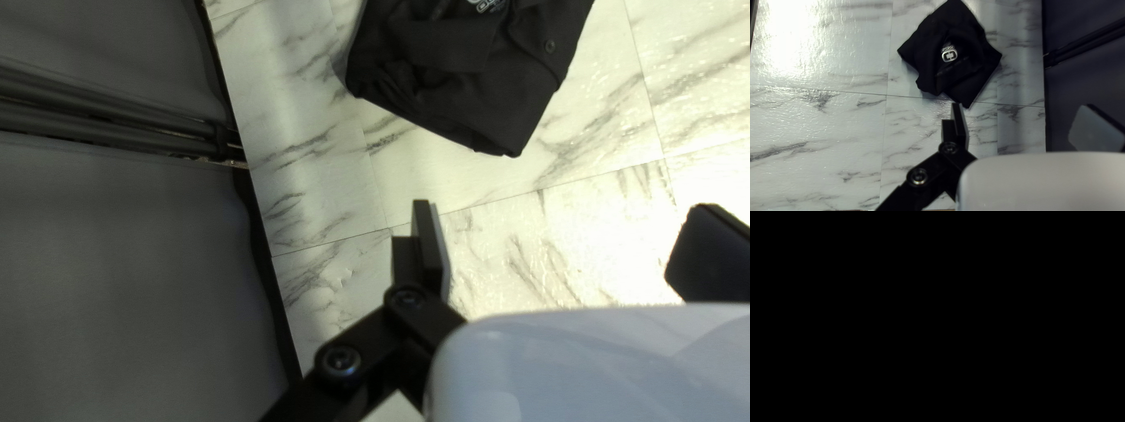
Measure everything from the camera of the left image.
is the shirt at pixel 476,78 nearer to camera compared to the point at 73,224
Answer: No.
In terms of depth, which comes first from the camera: the point at 604,261 or the point at 687,370?
Answer: The point at 687,370.
Check whether the distance from the camera to the point at 382,47 is below 20 centimetres.
Answer: No.
What's the z-distance of the point at 509,402 from the camera?
Answer: 6.4 centimetres.
When you look at this picture and think about how far things are from the camera, which would you say is nearer, the point at 614,350 or the point at 395,227?
Answer: The point at 614,350.
